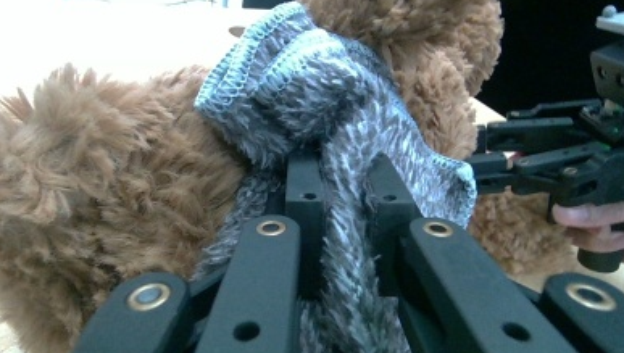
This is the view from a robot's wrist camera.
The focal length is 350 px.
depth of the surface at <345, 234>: 84 millimetres
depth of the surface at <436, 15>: 121 millimetres
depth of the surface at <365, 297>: 81 millimetres
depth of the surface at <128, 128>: 98 millimetres
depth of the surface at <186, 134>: 104 millimetres
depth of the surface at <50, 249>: 108 millimetres
